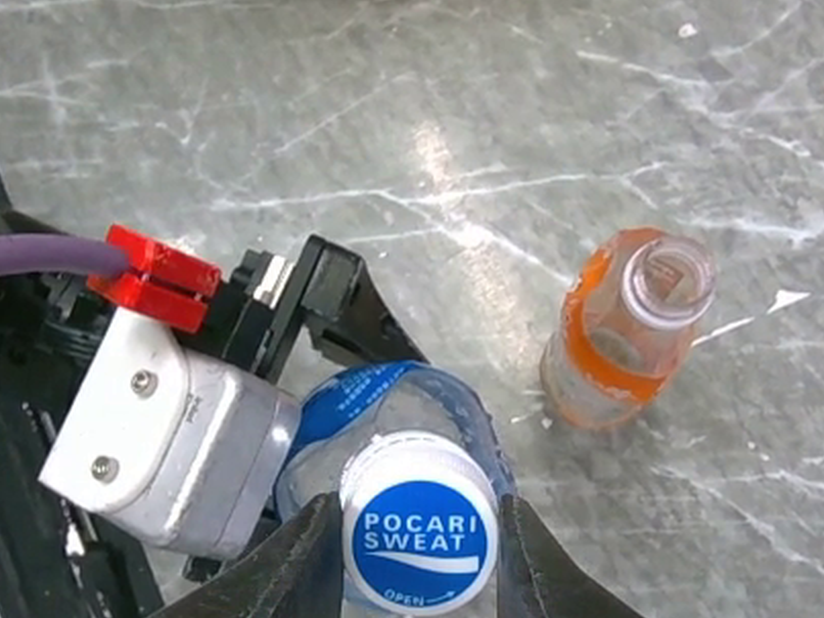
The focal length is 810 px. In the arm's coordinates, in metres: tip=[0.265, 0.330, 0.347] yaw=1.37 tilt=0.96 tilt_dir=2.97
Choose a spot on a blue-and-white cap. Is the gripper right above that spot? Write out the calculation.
Blue-and-white cap: at (420, 533)
Going straight down, the gripper lands at: (418, 516)
Gap right in the image ≈ 0.000 m
Gap up in the image ≈ -0.002 m
Image right, in the arm's axes = (cos(yaw), sin(yaw)) = (cos(1.37), sin(1.37)) = (0.199, 0.980)
Image up, in the arm's axes = (-sin(yaw), cos(yaw)) = (-0.980, 0.199)
Move = gap right · image right + gap up · image up = 0.000 · (0.199, 0.980) + (-0.002) · (-0.980, 0.199) = (0.002, 0.000) m
Goal = tip + move = (0.265, 0.330) + (0.002, 0.000) = (0.267, 0.330) m
Length of the move = √(0.002² + 0.000²) = 0.002 m
Lined up (within 0.02 m)? 0.002 < 0.02, so yes
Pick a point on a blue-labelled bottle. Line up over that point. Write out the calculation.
Blue-labelled bottle: at (397, 436)
Going straight down, the gripper lands at: (418, 516)
Gap right in the image ≈ -0.004 m
Gap up in the image ≈ 0.015 m
Image right, in the arm's axes = (cos(yaw), sin(yaw)) = (cos(1.37), sin(1.37)) = (0.199, 0.980)
Image up, in the arm's axes = (-sin(yaw), cos(yaw)) = (-0.980, 0.199)
Move = gap right · image right + gap up · image up = -0.004 · (0.199, 0.980) + 0.015 · (-0.980, 0.199) = (-0.015, -0.001) m
Goal = tip + move = (0.265, 0.330) + (-0.015, -0.001) = (0.250, 0.329) m
Length of the move = √((-0.015)² + (-0.001)²) = 0.015 m
Lined up before moving (within 0.02 m)? 0.015 < 0.02, so yes
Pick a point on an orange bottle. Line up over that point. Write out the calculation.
Orange bottle: at (638, 299)
Going straight down, the gripper lands at: (418, 516)
Gap right in the image ≈ 0.063 m
Gap up in the image ≈ 0.070 m
Image right, in the arm's axes = (cos(yaw), sin(yaw)) = (cos(1.37), sin(1.37)) = (0.199, 0.980)
Image up, in the arm's axes = (-sin(yaw), cos(yaw)) = (-0.980, 0.199)
Move = gap right · image right + gap up · image up = 0.063 · (0.199, 0.980) + 0.070 · (-0.980, 0.199) = (-0.056, 0.076) m
Goal = tip + move = (0.265, 0.330) + (-0.056, 0.076) = (0.209, 0.406) m
Length of the move = √((-0.056)² + 0.076²) = 0.094 m
Lined up before moving (within 0.02 m)? 0.094 ≥ 0.02, so no
